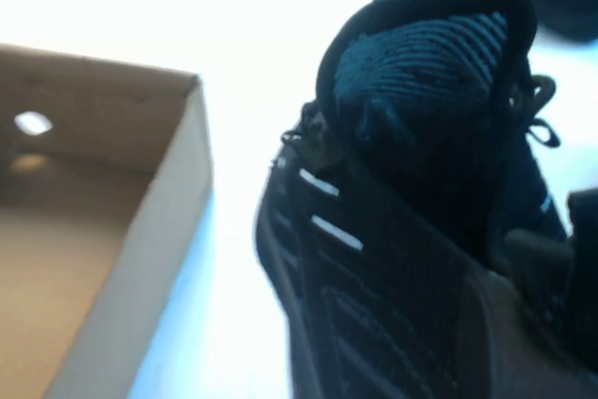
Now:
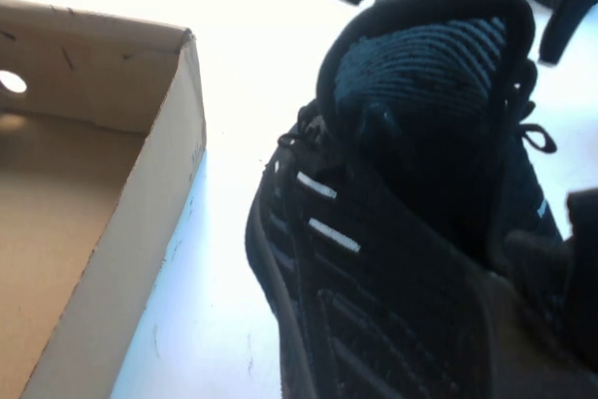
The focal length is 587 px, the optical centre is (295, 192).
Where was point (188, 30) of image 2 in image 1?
[196, 75]
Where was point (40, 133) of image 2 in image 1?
[57, 172]
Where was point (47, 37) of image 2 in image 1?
[64, 82]
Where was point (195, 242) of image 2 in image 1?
[201, 280]
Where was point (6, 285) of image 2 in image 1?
[16, 321]
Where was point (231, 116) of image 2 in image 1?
[241, 156]
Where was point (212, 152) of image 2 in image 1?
[220, 192]
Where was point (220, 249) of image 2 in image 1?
[225, 287]
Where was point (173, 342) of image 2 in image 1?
[175, 380]
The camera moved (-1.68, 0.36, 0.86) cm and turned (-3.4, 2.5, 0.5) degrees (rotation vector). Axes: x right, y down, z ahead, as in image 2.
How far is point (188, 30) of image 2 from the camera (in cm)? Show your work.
Match in image 1: (196, 75)
Lens distortion: small
Corrected for the turn = (196, 75) rotated by (3.4, -2.5, -0.5) degrees = (167, 38)
Disparity in x = 167 - 188 = -21 px
Pixels from centre = 167 - 295 = -128 px
Depth = (focal length × move right - pixels from centre × move ahead) / disparity = (587 × (-1.68) - (-128) × 0.86) / (-21) = (-986.16 - (-110.08)) / (-21) = -876.08 / (-21) = 41.7 cm
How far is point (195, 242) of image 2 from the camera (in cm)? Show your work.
Match in image 1: (201, 280)
Lens distortion: small
Corrected for the turn = (201, 280) rotated by (3.4, -2.5, -0.5) degrees = (176, 246)
Disparity in x = 176 - 195 = -19 px
Pixels from centre = 176 - 295 = -119 px
Depth = (focal length × move right - pixels from centre × move ahead) / disparity = (587 × (-1.68) - (-119) × 0.86) / (-19) = (-986.16 - (-102.34)) / (-19) = -883.82 / (-19) = 46.5 cm
